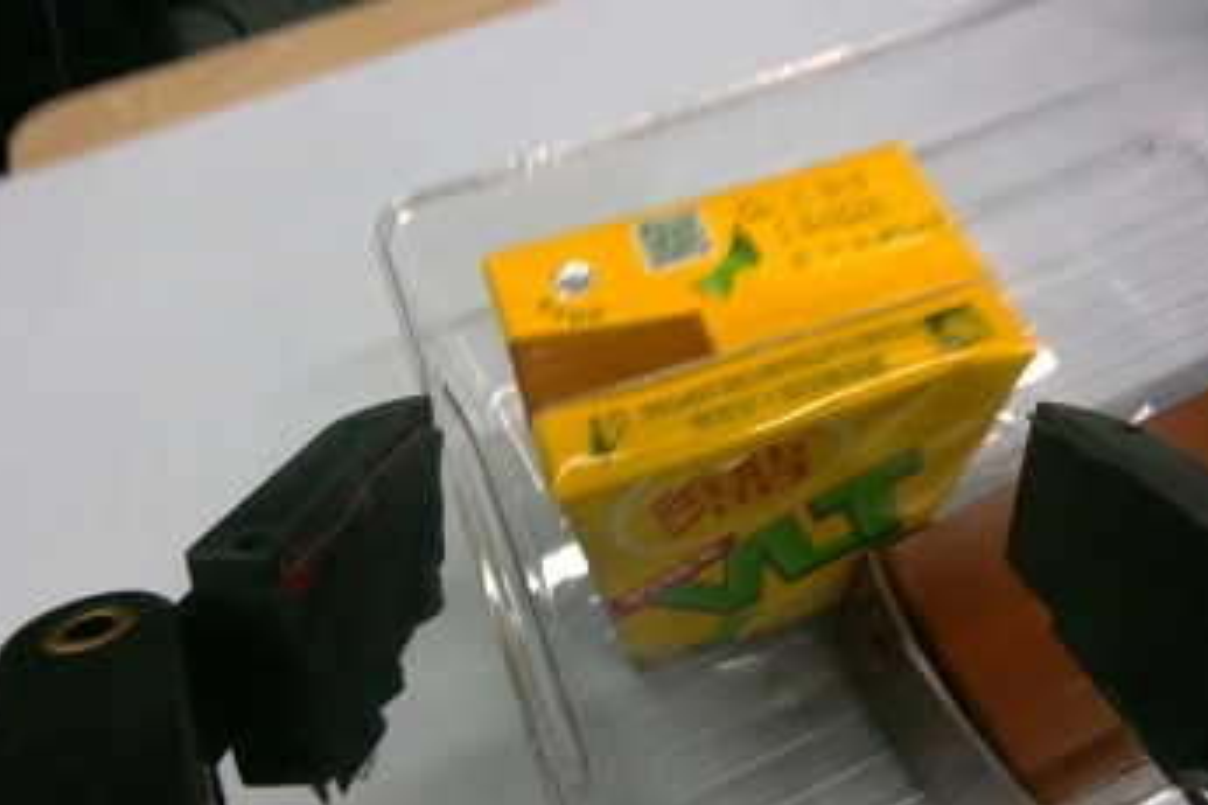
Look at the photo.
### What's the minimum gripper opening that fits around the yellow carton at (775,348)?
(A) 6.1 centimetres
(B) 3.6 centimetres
(A)

